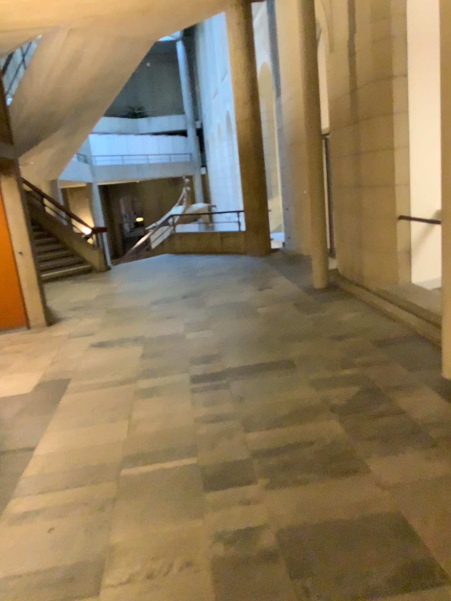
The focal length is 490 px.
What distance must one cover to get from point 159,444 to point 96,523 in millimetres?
757

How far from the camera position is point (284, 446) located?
2.95 metres

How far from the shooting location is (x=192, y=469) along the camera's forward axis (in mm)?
2812

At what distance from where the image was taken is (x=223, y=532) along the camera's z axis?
227 cm

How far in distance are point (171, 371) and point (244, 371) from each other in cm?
66

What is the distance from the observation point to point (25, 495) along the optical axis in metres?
2.75

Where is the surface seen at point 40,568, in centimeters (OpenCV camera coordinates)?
(-81, 121, 217)

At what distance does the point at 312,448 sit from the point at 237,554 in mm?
920

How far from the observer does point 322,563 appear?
2029 millimetres

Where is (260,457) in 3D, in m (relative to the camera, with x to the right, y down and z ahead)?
(0.21, 0.95, 2.86)

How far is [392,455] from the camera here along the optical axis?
273 cm

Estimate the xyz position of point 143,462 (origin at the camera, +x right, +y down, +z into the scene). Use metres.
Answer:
(-0.48, 1.00, 2.94)

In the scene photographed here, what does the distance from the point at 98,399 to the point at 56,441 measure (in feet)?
2.08

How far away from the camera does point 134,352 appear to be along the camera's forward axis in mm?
4965

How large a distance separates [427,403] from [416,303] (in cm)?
189

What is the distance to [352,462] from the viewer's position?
271 cm

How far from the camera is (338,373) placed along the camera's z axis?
3945mm

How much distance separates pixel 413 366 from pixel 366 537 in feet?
6.71
